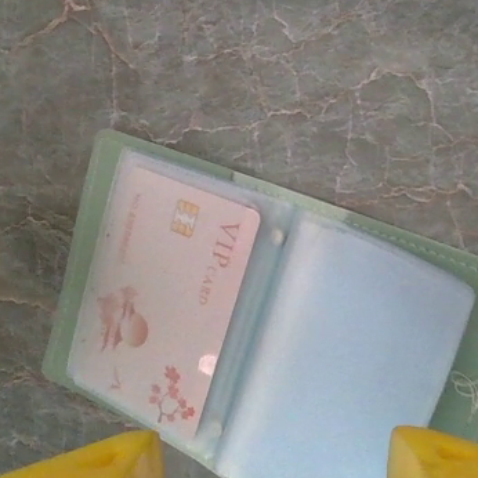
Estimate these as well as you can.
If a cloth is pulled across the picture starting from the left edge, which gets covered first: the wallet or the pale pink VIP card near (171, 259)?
The pale pink VIP card.
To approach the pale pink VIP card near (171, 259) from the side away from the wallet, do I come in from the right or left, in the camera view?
Left.
